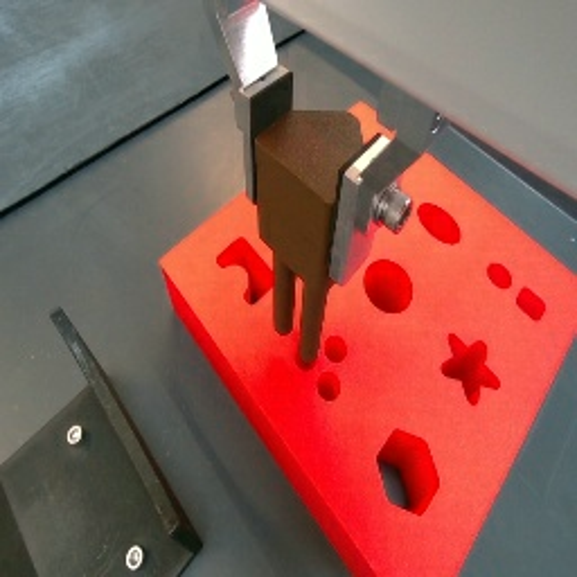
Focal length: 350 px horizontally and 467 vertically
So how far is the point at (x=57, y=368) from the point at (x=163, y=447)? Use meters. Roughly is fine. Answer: 0.10 meters
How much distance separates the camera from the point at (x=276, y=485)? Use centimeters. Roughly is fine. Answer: 24 centimeters
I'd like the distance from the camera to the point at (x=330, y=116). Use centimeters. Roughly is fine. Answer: 14 centimeters
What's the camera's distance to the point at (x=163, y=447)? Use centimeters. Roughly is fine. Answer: 25 centimeters
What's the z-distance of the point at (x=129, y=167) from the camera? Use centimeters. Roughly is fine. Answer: 36 centimeters
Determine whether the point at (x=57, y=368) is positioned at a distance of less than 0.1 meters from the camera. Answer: no
